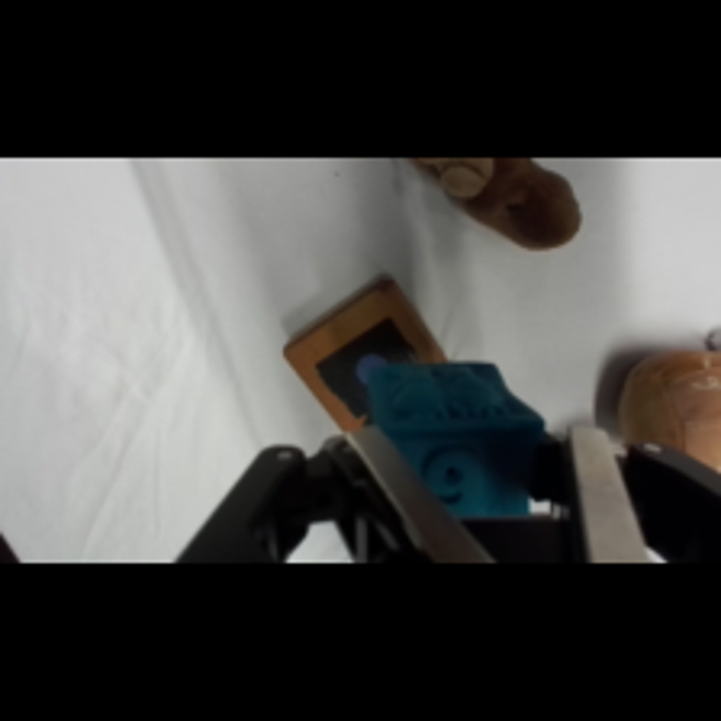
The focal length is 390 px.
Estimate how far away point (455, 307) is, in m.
0.287
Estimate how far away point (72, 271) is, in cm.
28.4
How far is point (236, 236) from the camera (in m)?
0.275
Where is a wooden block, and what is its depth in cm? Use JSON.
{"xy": [378, 326], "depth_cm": 25.5}
